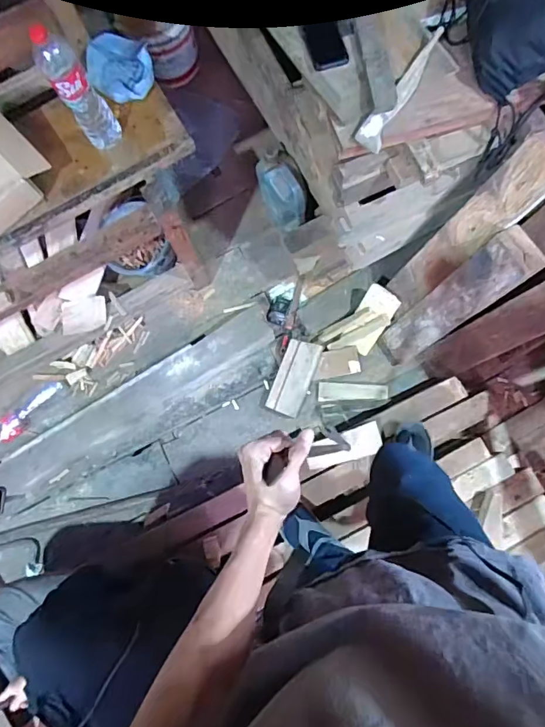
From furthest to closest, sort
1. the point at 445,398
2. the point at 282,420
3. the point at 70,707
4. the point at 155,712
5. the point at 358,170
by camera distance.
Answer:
the point at 282,420
the point at 445,398
the point at 358,170
the point at 70,707
the point at 155,712

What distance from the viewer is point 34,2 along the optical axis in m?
1.104

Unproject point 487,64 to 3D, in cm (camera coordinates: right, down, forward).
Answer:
(42.4, -58.9, 92.5)

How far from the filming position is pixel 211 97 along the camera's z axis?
1717mm

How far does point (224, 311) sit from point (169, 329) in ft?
0.656

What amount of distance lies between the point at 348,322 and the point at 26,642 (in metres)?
1.148

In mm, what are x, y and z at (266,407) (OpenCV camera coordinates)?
(-20, 145, 1532)

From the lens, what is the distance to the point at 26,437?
5.132 ft

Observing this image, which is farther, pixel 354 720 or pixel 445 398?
pixel 445 398

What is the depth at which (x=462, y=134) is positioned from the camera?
1053mm

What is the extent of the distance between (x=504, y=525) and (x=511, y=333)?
1.705ft

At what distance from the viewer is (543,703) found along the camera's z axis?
247 millimetres

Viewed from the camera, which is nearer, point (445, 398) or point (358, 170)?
point (358, 170)

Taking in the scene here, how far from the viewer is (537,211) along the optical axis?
1067mm

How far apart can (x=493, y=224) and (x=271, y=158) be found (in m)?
0.670

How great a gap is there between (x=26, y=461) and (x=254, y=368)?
0.769m

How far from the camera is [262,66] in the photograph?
129.6 centimetres

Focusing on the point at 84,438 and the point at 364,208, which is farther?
the point at 84,438

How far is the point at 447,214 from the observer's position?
4.242 ft

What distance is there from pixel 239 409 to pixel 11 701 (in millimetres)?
949

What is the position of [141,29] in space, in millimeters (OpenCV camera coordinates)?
(-421, -1073, 1507)

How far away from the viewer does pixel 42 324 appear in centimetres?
156.2

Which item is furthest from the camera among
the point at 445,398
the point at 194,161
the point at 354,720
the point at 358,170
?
the point at 194,161
